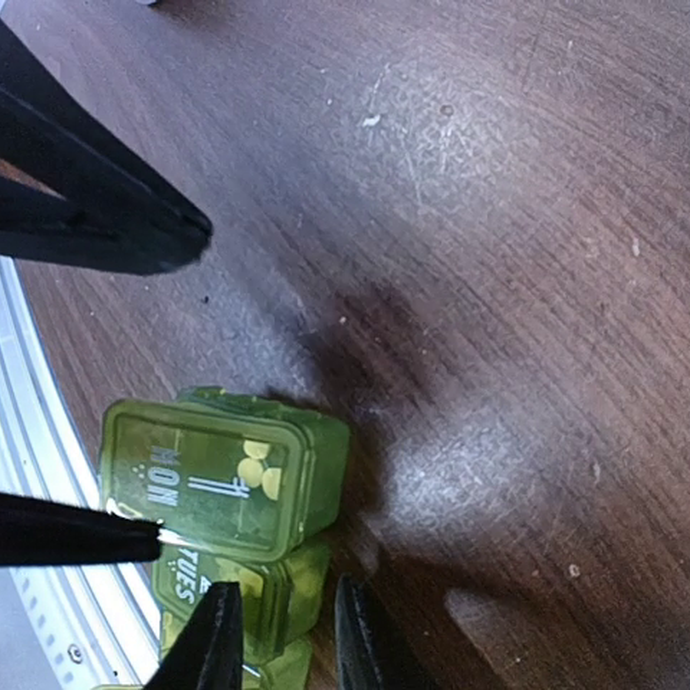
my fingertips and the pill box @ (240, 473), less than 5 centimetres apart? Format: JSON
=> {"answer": true}
